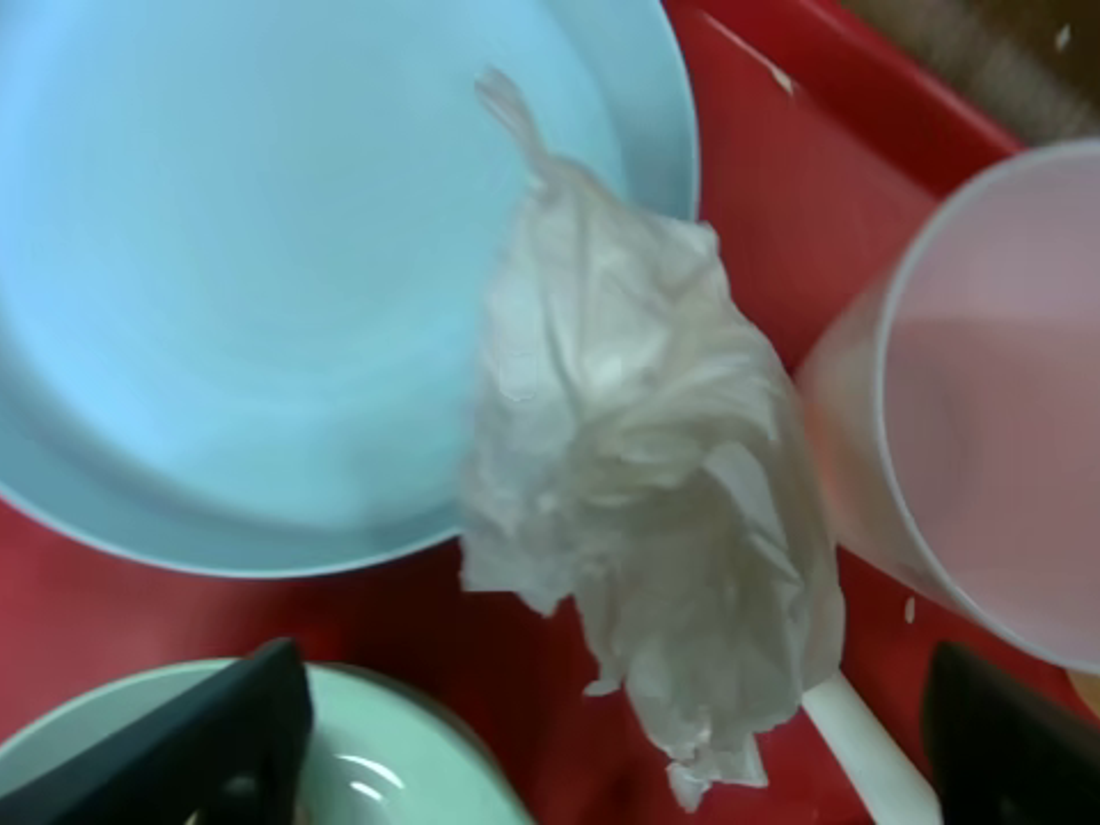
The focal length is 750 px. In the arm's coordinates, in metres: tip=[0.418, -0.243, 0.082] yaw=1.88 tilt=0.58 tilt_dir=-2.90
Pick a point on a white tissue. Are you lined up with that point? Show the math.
White tissue: pixel (645, 512)
Going straight down, the gripper lands at: (609, 634)
Offset right in the image ≈ 0.005 m
Offset up in the image ≈ 0.022 m
Image right, in the arm's axes = (cos(yaw), sin(yaw)) = (cos(1.88), sin(1.88)) = (-0.304, 0.953)
Image up, in the arm's axes = (-sin(yaw), cos(yaw)) = (-0.953, -0.304)
Move = offset right * image right + offset up * image up = 0.005 * (-0.304, 0.953) + 0.022 * (-0.953, -0.304) = (-0.022, -0.002) m
Goal = tip + move = (0.418, -0.243) + (-0.022, -0.002) = (0.396, -0.245) m
Length of the move = sqrt((-0.022)^2 + (-0.002)^2) = 0.022 m
Lined up (within 0.02 m)? 0.022 >= 0.02, so no
